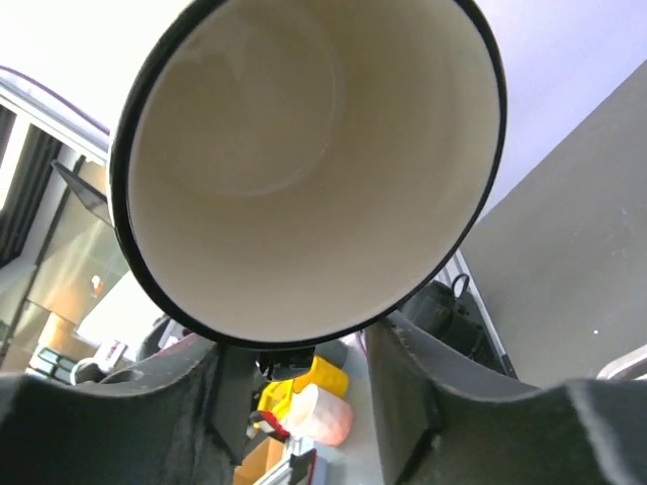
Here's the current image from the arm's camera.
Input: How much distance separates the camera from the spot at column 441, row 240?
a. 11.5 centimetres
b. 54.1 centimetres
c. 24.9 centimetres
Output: a
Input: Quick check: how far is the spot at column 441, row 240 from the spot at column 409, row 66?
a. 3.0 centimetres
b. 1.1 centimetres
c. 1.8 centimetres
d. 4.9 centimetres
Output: d
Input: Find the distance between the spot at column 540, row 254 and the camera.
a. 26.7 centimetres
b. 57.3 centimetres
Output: b
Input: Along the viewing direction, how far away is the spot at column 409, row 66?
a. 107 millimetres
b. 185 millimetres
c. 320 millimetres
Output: a
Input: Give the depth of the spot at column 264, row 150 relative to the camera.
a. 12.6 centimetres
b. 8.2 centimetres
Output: a
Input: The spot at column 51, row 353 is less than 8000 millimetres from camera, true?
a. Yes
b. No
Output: a
